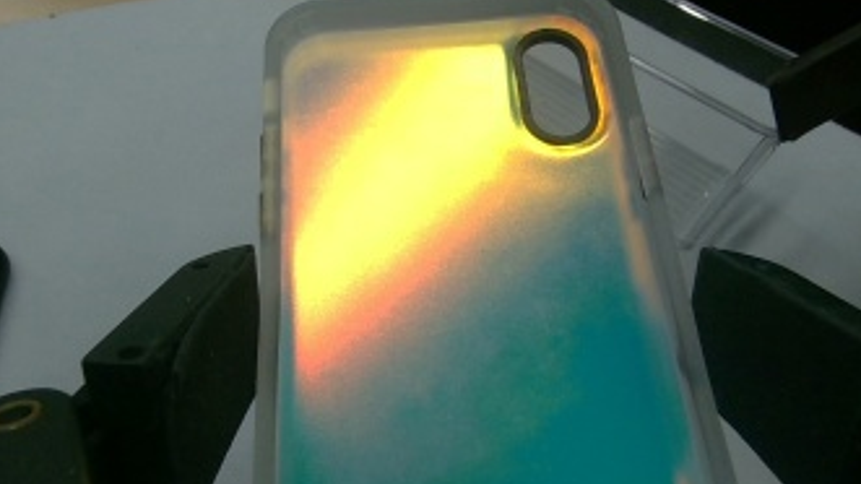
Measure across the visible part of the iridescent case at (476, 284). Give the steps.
Actual size ≈ 6.5 cm
Edges: (264, 284), (680, 284)
Size in pixels = 680 - 264 = 416 px
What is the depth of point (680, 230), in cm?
29.5
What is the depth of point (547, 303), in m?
0.087
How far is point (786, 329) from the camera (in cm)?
7.9
